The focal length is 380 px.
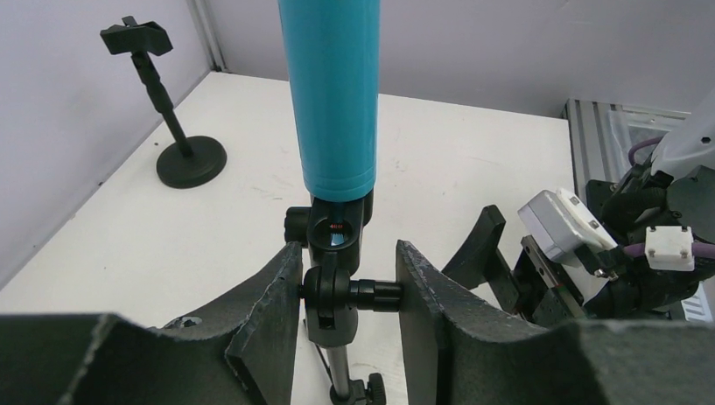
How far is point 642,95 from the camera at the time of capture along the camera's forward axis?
64.5cm

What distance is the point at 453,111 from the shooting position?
26.37 inches

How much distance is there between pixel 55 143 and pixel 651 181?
710 millimetres

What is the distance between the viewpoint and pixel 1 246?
1.614ft

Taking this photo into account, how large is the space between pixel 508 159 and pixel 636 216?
1.090ft

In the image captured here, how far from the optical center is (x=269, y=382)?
79 millimetres

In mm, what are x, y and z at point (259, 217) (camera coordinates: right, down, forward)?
(-143, 21, 540)

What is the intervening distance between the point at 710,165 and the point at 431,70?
20.33 inches

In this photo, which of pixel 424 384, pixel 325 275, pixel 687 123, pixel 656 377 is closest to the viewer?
pixel 656 377

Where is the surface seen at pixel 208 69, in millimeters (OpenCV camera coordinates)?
(-331, -294, 820)

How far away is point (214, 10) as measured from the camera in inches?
29.06

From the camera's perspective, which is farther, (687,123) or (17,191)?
(17,191)

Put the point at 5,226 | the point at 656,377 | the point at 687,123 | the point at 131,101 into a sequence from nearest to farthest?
1. the point at 656,377
2. the point at 687,123
3. the point at 5,226
4. the point at 131,101

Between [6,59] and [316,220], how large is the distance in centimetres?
56.4

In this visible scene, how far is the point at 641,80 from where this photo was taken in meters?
0.626

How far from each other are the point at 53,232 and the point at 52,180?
0.250ft

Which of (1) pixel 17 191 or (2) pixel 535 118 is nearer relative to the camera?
(1) pixel 17 191

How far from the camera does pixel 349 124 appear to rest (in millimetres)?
118

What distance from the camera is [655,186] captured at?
26.7 centimetres

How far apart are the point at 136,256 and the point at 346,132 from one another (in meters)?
0.498

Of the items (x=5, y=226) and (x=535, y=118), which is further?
(x=535, y=118)

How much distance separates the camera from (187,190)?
0.580 meters

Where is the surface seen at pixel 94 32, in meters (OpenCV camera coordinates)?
(-0.400, -0.258, 0.557)
